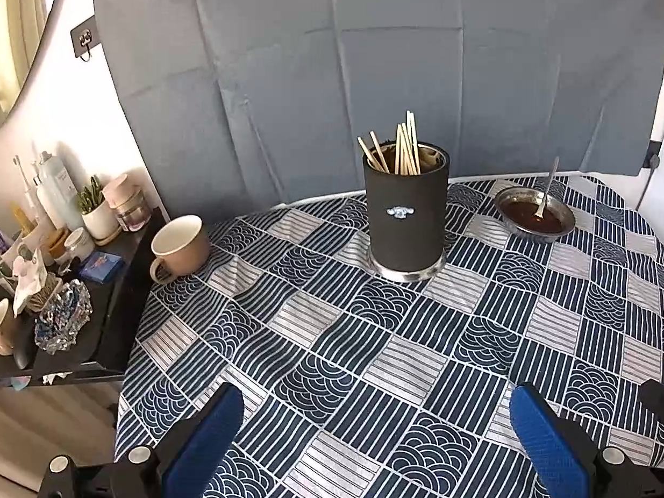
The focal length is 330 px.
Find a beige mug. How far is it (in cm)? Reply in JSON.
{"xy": [180, 247], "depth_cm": 44.7}
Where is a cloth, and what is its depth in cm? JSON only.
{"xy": [377, 460], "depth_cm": 30.5}
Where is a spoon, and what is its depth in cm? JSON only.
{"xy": [541, 208], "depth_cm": 53.1}
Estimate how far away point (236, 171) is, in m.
0.531
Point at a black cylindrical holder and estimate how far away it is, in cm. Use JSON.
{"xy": [404, 205], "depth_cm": 38.0}
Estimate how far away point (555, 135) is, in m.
0.576
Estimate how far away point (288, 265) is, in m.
0.496
